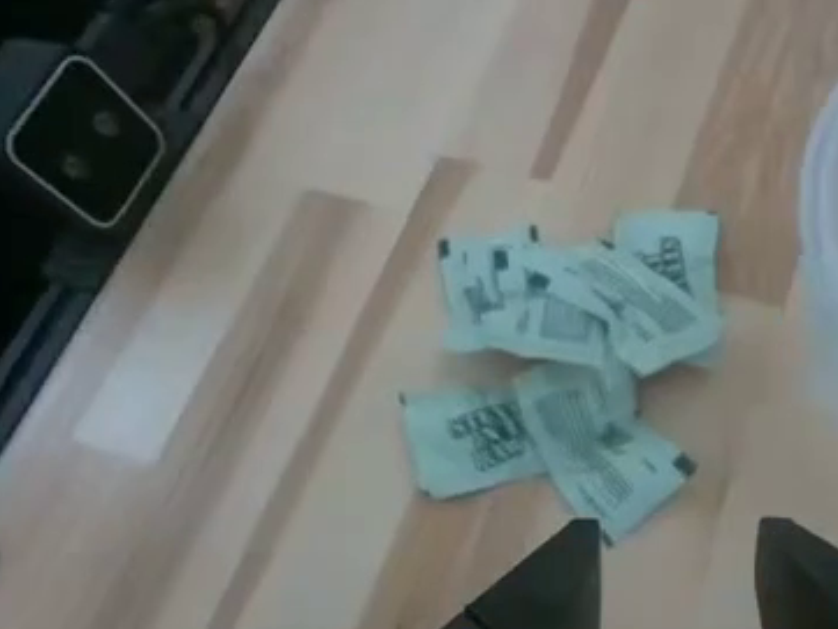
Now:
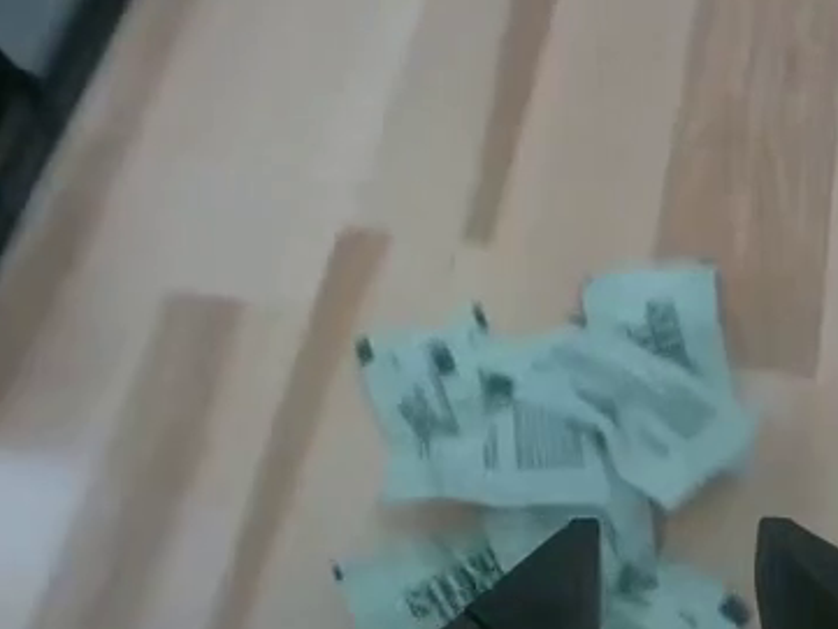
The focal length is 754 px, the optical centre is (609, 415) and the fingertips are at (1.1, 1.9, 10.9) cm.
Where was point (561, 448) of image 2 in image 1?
[575, 328]
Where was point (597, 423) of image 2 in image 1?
[605, 315]
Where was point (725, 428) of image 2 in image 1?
[701, 330]
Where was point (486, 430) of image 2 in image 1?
[523, 310]
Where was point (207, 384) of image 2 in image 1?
[325, 258]
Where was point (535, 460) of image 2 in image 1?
[554, 333]
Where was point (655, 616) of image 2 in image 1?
[626, 460]
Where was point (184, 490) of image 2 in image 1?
[299, 332]
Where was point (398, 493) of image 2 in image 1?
[453, 346]
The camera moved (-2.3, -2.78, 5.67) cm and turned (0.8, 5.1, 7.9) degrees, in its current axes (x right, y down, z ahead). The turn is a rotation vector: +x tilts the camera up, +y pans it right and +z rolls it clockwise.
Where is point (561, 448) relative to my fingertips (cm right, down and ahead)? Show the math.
Same point in image 1: (575, 328)
Lens distortion: small
With the camera's turn undone = (575, 328) rotated by (-0.8, -5.1, -7.9) degrees = (497, 348)
Parallax in y = 348 - 448 = -100 px
Pixels from centre = 348 - 415 = -67 px
Depth = (focal length × move down - pixels from centre × move ahead) / parallax = (754 × (-2.78) - (-67) × 5.67) / (-100) = (-2096.12 - (-379.89)) / (-100) = -1716.23 / (-100) = 17.2 cm
Right of the camera = (x - centre x) × depth / focal length = (561 - 609) × 17.2 / 754 = -1.1 cm
Down from the camera = (y - centre y) × depth / focal length = (448 - 415) × 17.2 / 754 = 0.8 cm
From the fingertips = (right, down, depth) - fingertips = (-1.1, 0.8, 17.2) - (1.1, 1.9, 10.9) = (-2.2, -1.1, 6.3) cm
Would the fingertips close on that exact spot? no
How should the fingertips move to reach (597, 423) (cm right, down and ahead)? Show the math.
Same point in image 1: (605, 315)
Lens distortion: small
With the camera's turn undone = (605, 315) rotated by (-0.8, -5.1, -7.9) degrees = (525, 331)
Parallax in y = 331 - 423 = -92 px
Pixels from centre = 331 - 415 = -84 px
Depth = (focal length × move down - pixels from centre × move ahead) / parallax = (754 × (-2.78) - (-84) × 5.67) / (-92) = (-2096.12 - (-476.28)) / (-92) = -1619.84 / (-92) = 17.6 cm
Right of the camera = (x - centre x) × depth / focal length = (597 - 609) × 17.6 / 754 = -0.3 cm
Down from the camera = (y - centre y) × depth / focal length = (423 - 415) × 17.6 / 754 = 0.2 cm
From the fingertips = (right, down, depth) - fingertips = (-0.3, 0.2, 17.6) - (1.1, 1.9, 10.9) = (-1.4, -1.7, 6.7) cm
Would the fingertips close on that exact spot? no
